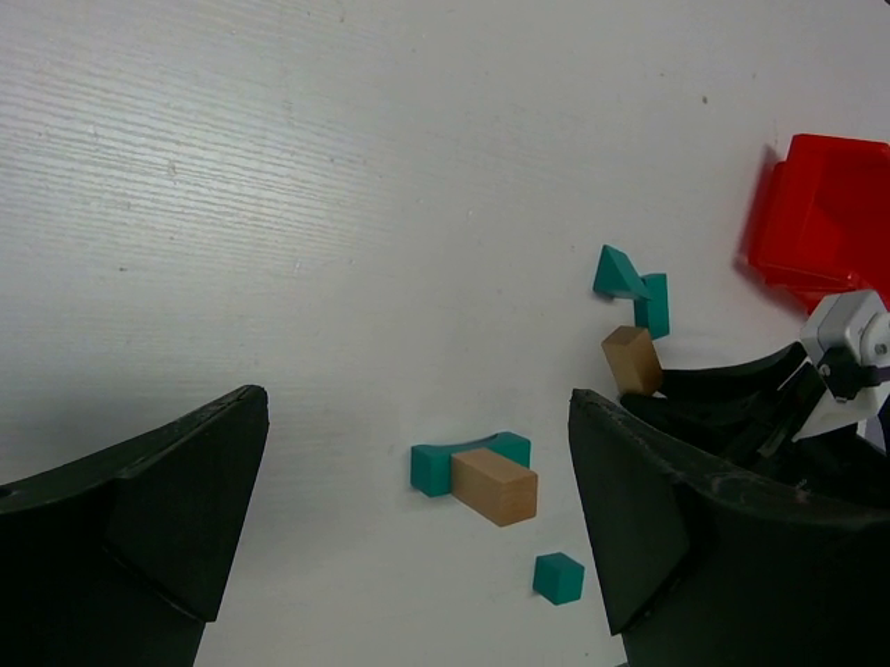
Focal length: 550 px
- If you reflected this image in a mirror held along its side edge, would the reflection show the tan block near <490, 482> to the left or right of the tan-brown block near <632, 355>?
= right
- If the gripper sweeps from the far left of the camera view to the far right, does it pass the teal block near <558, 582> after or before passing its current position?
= after
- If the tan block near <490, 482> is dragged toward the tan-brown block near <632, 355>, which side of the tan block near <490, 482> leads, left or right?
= right
